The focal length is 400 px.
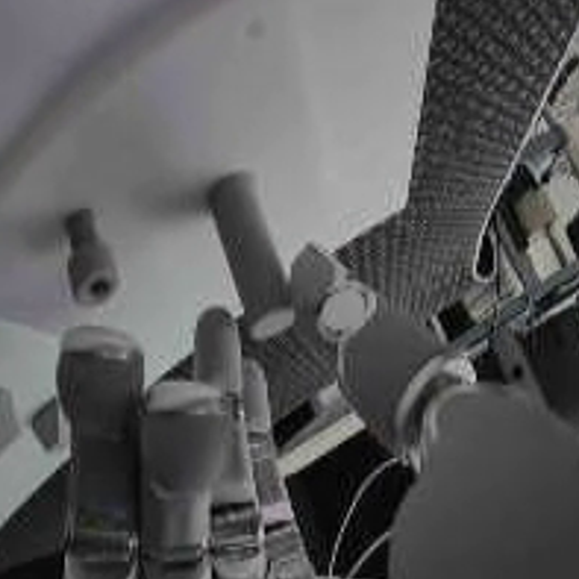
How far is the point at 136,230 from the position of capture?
4.99 inches

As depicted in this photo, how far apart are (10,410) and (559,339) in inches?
50.22

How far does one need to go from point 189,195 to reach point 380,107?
7.6 centimetres

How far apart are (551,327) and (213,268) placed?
1.192 metres

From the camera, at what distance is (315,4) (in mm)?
102

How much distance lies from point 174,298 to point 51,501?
225 mm

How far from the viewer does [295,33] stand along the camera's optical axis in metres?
0.105

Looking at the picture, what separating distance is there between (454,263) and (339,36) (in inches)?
12.84

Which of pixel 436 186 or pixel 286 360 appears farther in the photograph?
pixel 286 360

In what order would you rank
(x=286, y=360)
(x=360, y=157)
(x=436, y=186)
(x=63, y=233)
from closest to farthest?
(x=63, y=233)
(x=360, y=157)
(x=436, y=186)
(x=286, y=360)

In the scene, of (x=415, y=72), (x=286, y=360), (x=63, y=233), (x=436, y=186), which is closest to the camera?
(x=63, y=233)

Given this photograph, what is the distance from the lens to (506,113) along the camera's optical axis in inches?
7.93

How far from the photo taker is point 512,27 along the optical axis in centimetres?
14.5

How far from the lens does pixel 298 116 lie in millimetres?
131

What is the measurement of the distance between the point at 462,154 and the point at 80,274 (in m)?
0.205

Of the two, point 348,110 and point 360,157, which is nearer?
point 348,110

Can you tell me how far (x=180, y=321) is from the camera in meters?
0.200

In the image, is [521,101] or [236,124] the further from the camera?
[521,101]

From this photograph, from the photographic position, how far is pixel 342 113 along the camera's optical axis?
0.143m

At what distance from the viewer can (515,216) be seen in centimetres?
107.3

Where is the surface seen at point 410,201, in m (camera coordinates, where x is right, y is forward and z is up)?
(0.072, 0.238, 0.046)

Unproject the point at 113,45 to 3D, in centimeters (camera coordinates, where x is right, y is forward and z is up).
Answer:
(-3.9, 8.2, 4.5)

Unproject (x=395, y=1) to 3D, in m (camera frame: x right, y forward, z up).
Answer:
(0.029, 0.112, 0.073)
